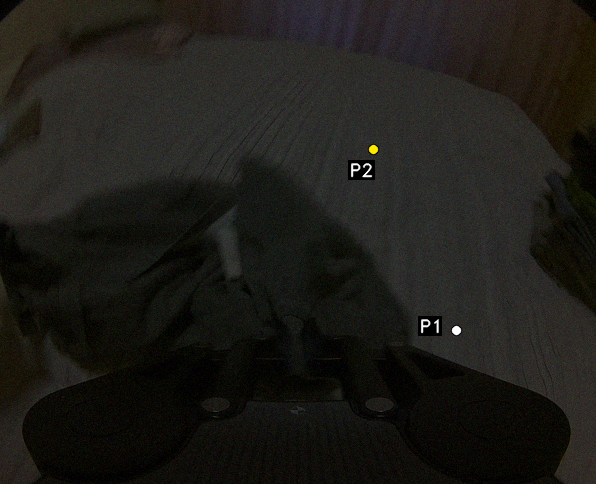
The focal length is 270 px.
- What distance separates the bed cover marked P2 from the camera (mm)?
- Roughly 426 mm.
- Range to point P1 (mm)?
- The camera is 216 mm from point P1.
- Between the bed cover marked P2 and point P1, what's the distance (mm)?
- approx 327 mm
